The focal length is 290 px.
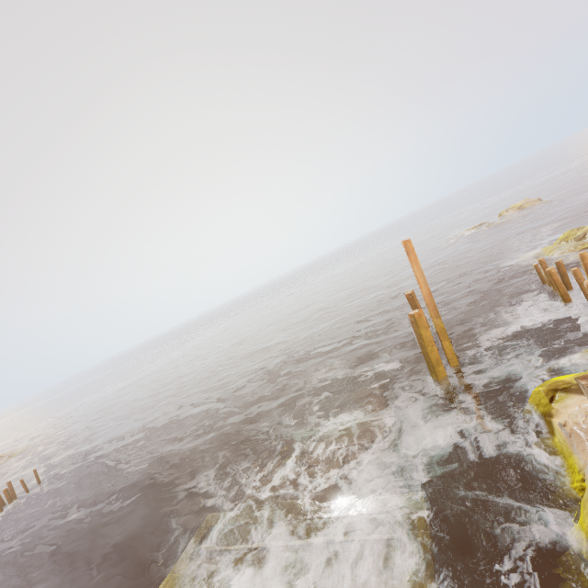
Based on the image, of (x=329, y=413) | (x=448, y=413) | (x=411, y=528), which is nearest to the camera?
(x=411, y=528)

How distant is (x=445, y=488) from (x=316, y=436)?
16.7 ft

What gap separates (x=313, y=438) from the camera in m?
11.6

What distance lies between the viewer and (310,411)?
1490 cm

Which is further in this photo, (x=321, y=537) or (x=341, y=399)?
(x=341, y=399)

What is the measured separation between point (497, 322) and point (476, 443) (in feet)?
27.8

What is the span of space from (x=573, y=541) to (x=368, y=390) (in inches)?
371

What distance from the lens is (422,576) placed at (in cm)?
536

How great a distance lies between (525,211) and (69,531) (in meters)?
49.6

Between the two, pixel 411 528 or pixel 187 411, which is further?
pixel 187 411

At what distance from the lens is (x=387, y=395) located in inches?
487

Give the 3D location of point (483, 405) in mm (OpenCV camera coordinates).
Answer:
(6367, 3746, 9867)

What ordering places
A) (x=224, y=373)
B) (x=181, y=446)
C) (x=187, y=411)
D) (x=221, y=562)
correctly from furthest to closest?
(x=224, y=373), (x=187, y=411), (x=181, y=446), (x=221, y=562)

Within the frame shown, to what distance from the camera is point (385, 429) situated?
10.0m

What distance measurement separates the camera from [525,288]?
17078mm

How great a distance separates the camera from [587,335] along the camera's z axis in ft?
35.4

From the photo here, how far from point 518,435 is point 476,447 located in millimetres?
1165

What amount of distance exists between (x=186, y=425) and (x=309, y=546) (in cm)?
1666

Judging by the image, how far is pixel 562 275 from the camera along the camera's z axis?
12383mm

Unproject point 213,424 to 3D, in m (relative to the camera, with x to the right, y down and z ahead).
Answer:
(-5.21, 8.48, 19.05)

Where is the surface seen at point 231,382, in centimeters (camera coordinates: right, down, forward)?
(-558, 798, 2645)

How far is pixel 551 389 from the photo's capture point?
23.6 feet

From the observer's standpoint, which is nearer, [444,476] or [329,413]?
[444,476]
